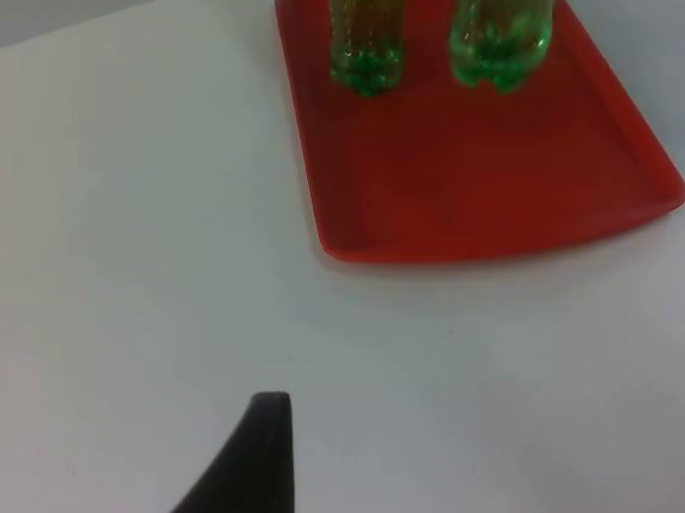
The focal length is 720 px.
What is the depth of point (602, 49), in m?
0.632
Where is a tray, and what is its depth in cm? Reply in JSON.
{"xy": [460, 247], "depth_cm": 48.6}
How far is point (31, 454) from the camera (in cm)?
42.9
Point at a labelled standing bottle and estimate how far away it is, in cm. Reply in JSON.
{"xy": [365, 15], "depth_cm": 55.4}
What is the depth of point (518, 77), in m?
0.466
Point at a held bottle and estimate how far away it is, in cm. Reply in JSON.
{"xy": [504, 18], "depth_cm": 43.7}
